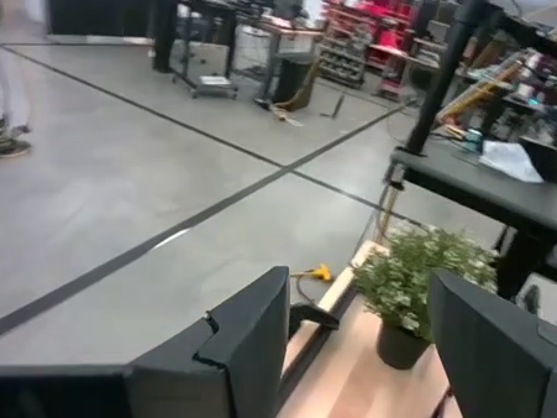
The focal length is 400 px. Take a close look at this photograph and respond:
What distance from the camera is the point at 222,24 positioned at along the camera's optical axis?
436.2cm

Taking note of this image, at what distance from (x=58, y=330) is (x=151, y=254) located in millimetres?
550

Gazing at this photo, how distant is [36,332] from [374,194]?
2310mm

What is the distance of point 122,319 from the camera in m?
1.635

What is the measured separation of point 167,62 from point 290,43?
143.1 centimetres

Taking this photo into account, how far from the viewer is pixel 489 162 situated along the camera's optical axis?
1017 millimetres

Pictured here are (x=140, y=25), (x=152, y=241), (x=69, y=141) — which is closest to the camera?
(x=152, y=241)

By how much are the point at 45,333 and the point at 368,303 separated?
142.3 centimetres

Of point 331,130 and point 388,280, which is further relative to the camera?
point 331,130

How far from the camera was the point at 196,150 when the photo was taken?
313.0cm

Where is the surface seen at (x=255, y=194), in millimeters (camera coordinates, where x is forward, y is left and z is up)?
(2711, 148, 93)

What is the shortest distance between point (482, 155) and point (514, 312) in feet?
3.772

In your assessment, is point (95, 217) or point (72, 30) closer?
point (95, 217)

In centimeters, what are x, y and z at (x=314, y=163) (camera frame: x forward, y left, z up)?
(337.2, -31.0, 37.8)

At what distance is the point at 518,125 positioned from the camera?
142.18 inches

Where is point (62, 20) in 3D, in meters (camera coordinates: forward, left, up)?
(4.688, 2.358, 2.071)

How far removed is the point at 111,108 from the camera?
3511mm

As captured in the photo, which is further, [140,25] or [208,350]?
[140,25]

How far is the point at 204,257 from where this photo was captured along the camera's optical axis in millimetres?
2050

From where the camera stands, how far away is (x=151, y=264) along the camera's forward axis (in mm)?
1946

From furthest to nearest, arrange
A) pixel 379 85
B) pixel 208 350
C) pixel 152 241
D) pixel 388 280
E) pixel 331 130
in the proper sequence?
1. pixel 379 85
2. pixel 331 130
3. pixel 152 241
4. pixel 388 280
5. pixel 208 350

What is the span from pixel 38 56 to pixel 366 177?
3459 mm

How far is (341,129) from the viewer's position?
171.44 inches
